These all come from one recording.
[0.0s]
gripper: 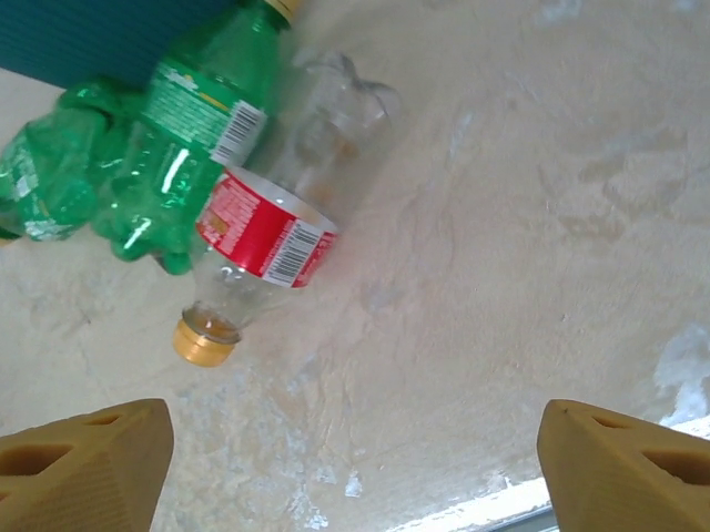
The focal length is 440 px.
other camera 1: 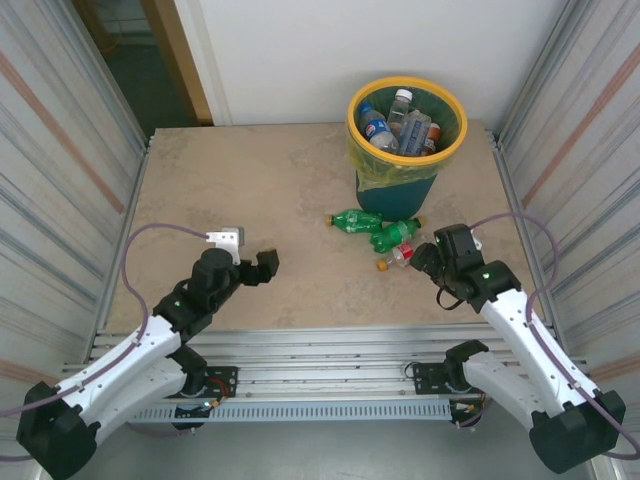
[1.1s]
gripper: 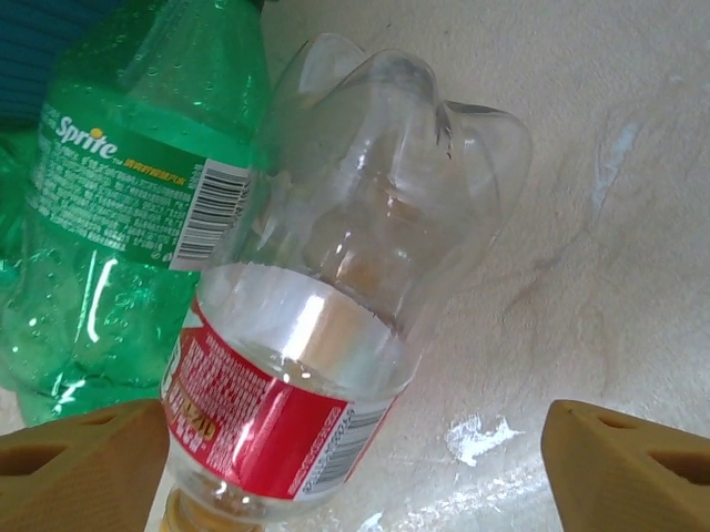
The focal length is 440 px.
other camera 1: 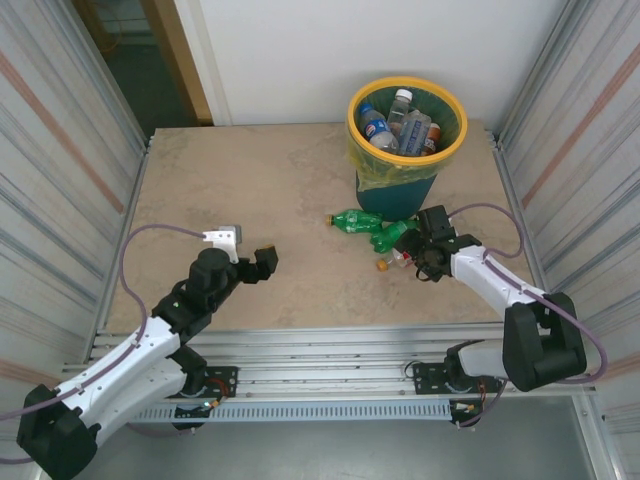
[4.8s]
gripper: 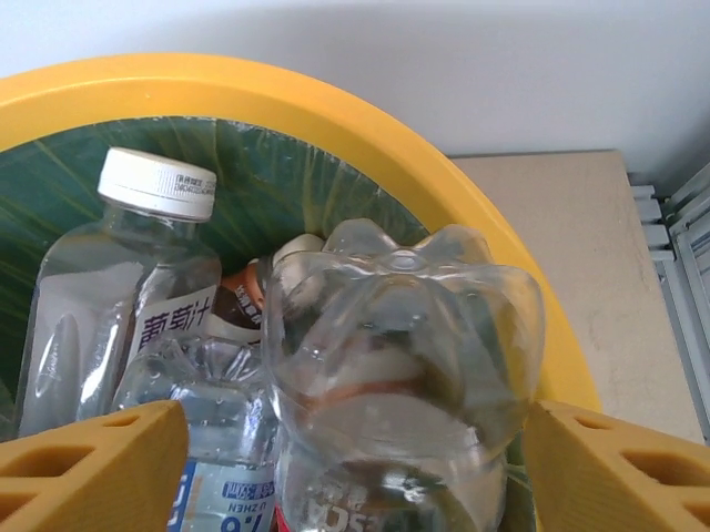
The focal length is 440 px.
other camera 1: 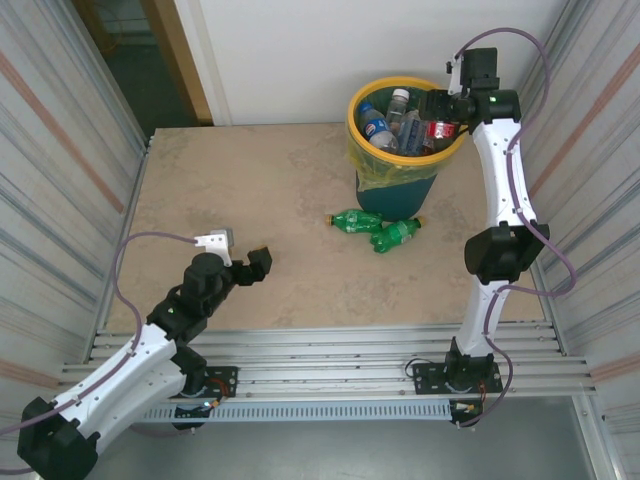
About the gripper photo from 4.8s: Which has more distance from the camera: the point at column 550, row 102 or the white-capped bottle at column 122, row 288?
The point at column 550, row 102

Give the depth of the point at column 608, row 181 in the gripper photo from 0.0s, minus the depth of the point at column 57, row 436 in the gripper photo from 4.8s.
11.8 cm

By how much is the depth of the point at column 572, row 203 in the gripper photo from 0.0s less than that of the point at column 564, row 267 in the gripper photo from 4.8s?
23.3 cm

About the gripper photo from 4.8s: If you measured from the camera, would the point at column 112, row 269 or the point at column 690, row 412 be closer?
The point at column 112, row 269

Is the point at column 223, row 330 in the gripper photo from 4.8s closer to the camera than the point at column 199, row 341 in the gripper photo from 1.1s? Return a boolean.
False

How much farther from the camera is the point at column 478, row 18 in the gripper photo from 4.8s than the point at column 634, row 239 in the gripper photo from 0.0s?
15.4 cm

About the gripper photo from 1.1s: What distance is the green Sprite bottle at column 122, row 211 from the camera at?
About 10.4 cm

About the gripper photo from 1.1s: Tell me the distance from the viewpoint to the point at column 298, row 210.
About 10.3 cm

